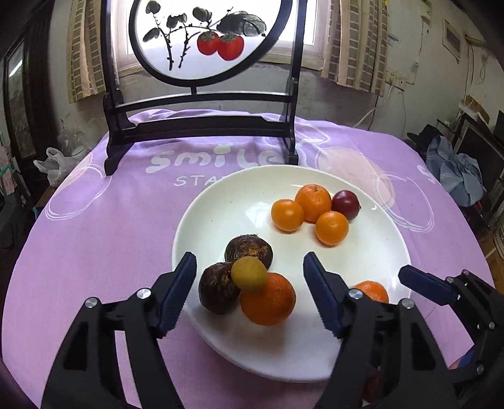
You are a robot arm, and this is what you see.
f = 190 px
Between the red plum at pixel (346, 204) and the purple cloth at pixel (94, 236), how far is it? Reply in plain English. About 0.323 meters.
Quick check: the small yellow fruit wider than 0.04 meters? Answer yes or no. no
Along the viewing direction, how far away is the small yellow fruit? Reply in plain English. Somewhere near 0.128 meters.
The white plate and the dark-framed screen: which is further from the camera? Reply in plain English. The dark-framed screen, I'd say.
